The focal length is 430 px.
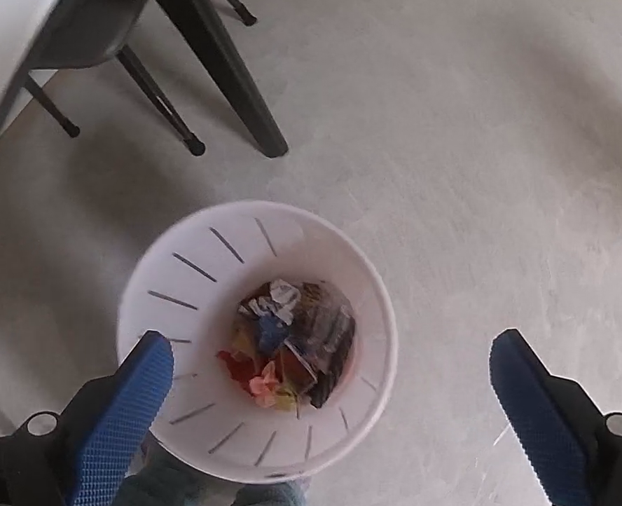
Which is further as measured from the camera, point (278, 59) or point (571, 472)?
point (278, 59)

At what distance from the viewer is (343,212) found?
937mm

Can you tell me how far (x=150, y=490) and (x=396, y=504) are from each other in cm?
48.5

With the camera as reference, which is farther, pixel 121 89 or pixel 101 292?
pixel 121 89

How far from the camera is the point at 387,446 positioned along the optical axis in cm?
81.0

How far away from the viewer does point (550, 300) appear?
83.3 cm

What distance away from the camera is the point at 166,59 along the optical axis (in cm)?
110.5

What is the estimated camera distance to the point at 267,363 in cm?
53.8

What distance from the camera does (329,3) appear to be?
3.558 feet

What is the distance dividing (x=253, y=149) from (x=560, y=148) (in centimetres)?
75.2

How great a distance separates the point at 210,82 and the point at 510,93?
78.1 cm

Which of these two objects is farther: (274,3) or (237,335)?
(274,3)

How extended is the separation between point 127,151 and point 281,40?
1.674 ft

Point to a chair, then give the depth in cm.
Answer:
[86, 32], 60.7 cm

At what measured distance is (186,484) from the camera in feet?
2.470

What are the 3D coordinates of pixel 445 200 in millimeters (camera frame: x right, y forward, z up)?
(296, 915, 114)

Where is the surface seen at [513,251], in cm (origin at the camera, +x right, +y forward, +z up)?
(43.8, 87.0, -0.1)

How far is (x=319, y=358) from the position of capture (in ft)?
1.659
